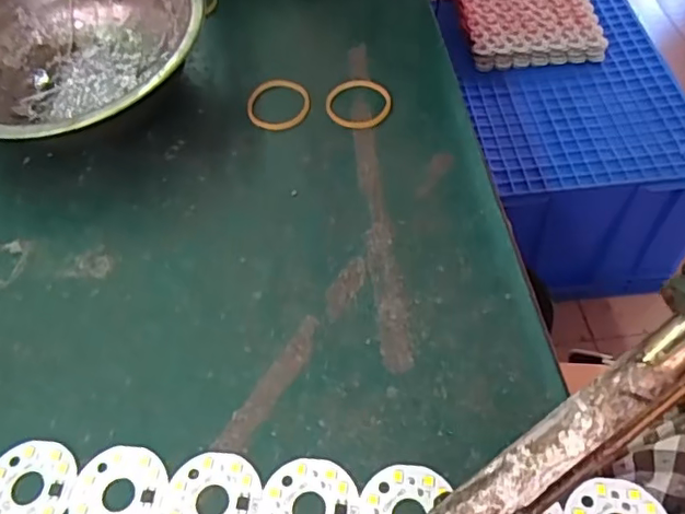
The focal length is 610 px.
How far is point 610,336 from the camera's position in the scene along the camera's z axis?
1055 millimetres

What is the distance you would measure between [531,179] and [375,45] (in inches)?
24.66

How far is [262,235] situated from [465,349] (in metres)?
0.095

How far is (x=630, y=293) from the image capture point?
1.068 m

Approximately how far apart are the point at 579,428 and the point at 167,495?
12.6 cm

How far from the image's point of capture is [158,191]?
0.273m

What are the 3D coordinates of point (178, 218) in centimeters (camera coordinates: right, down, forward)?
(-7.1, -1.7, 26.4)

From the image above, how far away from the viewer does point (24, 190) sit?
0.280 meters

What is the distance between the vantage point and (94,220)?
0.871ft

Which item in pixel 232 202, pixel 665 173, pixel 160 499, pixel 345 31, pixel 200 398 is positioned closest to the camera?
pixel 160 499

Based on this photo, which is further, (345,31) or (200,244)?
(345,31)

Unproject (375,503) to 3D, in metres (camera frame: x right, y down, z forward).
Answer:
(0.010, 0.077, 0.190)

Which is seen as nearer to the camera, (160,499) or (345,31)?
(160,499)

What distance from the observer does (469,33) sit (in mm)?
1046

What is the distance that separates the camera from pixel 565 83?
1012 mm

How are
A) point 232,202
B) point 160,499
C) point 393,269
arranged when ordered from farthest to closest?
point 232,202 → point 393,269 → point 160,499

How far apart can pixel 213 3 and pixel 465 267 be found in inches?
8.90

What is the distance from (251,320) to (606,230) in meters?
0.841

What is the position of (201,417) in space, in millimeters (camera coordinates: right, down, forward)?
(-48, 55, 211)

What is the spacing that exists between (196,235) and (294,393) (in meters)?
0.084

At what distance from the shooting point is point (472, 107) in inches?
39.09

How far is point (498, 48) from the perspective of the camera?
1.023m

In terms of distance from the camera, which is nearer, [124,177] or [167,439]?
[167,439]
